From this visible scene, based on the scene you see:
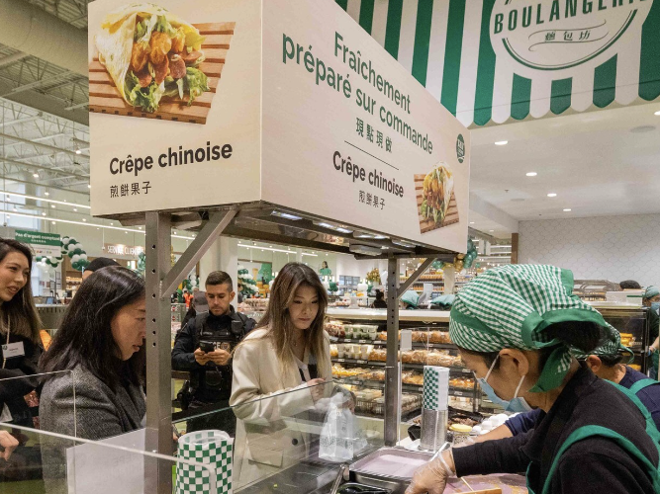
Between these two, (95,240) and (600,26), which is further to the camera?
(95,240)

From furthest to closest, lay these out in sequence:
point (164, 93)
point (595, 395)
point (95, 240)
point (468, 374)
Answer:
point (95, 240), point (468, 374), point (164, 93), point (595, 395)

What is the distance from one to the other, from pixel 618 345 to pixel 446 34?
10.7ft

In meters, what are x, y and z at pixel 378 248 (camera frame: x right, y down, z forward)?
(0.24, 0.03, 2.74)

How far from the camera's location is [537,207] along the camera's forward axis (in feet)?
40.6

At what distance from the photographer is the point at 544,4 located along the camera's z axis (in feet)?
12.6

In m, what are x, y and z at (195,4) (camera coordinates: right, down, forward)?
(-0.31, -0.55, 1.39)

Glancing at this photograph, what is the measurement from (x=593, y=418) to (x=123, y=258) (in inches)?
546

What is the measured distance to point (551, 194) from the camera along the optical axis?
10857 millimetres

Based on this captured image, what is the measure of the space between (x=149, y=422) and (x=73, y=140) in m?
17.0

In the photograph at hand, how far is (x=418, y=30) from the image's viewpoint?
4394 millimetres

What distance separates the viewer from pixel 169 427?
140 centimetres

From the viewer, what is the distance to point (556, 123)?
5.96 m

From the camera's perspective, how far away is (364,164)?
1794 mm

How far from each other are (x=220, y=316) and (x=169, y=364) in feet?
11.8

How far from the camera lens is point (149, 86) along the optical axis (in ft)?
4.66

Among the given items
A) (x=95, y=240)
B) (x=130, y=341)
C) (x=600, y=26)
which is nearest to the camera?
(x=130, y=341)

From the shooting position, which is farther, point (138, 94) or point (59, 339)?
point (59, 339)

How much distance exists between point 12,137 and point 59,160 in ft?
15.1

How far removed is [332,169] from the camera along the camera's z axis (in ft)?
5.19

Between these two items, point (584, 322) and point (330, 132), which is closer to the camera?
point (584, 322)

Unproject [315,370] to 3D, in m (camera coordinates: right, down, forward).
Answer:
(-0.10, 0.81, 3.46)

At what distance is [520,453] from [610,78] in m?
2.75
